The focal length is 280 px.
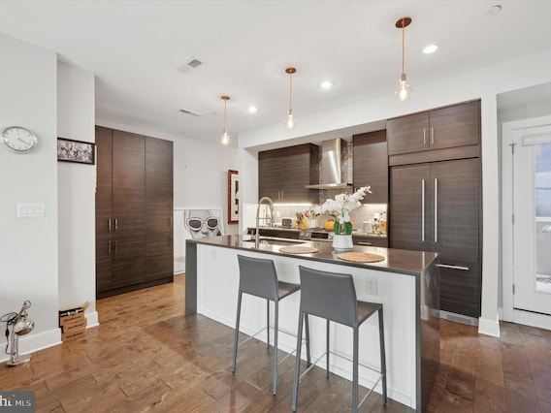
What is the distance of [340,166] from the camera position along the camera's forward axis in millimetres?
4754

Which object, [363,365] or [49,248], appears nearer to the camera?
[363,365]

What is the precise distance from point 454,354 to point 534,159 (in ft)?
7.70

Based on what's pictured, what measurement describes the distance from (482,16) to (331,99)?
1.88 meters

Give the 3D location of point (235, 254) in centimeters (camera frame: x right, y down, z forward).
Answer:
(-44, 53, 308)

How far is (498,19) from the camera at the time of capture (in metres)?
2.18

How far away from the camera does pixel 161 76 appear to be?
318 cm

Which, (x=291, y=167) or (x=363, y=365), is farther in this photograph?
(x=291, y=167)

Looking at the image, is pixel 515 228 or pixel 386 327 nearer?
pixel 386 327

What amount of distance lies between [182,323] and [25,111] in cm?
257

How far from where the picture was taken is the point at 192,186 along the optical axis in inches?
236

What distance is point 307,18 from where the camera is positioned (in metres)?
2.21

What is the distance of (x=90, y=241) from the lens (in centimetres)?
314

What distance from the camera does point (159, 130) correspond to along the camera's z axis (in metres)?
5.39

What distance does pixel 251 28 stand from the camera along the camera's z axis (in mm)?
2338

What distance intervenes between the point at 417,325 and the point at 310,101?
313cm

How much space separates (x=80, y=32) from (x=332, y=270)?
9.54 feet

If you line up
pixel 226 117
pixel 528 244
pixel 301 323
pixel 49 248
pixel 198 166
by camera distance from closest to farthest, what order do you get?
pixel 301 323 → pixel 49 248 → pixel 528 244 → pixel 226 117 → pixel 198 166

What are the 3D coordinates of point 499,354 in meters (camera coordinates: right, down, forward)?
(2.02, 1.33, 2.52)

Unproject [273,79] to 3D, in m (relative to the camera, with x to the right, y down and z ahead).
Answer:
(-0.03, -1.47, 3.27)

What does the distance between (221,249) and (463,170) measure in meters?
2.87

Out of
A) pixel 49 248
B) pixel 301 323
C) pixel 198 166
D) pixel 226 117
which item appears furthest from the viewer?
pixel 198 166

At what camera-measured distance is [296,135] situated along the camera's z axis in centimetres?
467
